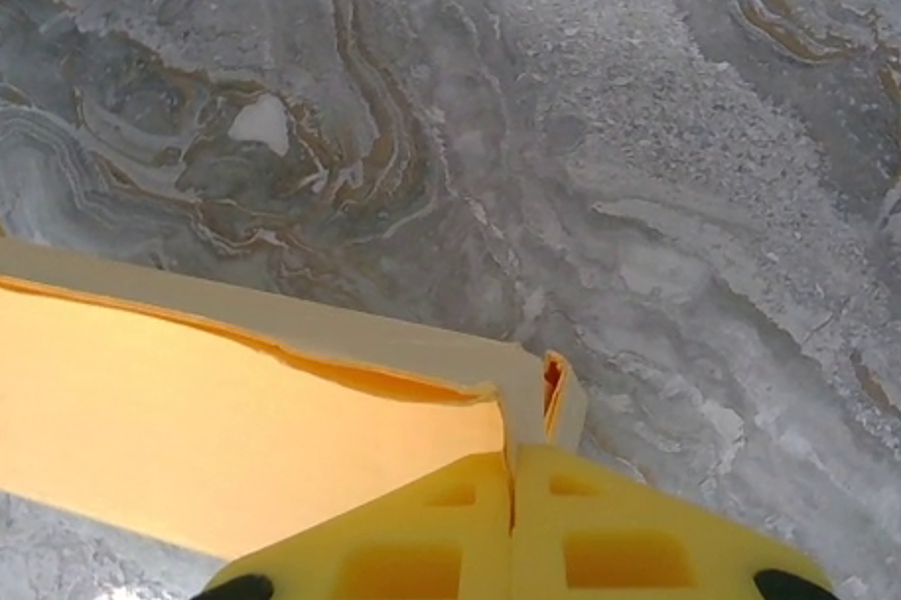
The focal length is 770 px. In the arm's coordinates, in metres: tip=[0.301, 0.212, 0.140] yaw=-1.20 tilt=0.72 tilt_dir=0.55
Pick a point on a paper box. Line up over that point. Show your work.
Paper box: at (168, 405)
Going straight down, the gripper lands at: (581, 443)
Offset right in the image ~ -0.056 m
Offset up in the image ~ 0.011 m
Image right, in the arm's axes = (cos(yaw), sin(yaw)) = (cos(-1.20), sin(-1.20)) = (0.362, -0.932)
Image up, in the arm's axes = (-sin(yaw), cos(yaw)) = (0.932, 0.362)
Move = offset right * image right + offset up * image up = -0.056 * (0.362, -0.932) + 0.011 * (0.932, 0.362) = (-0.010, 0.056) m
New position = tip + move = (0.301, 0.212) + (-0.010, 0.056) = (0.291, 0.268) m
Length of the move = sqrt((-0.010)**2 + 0.056**2) = 0.057 m
Lined up before the move (within 0.02 m)? 0.057 >= 0.02, so no
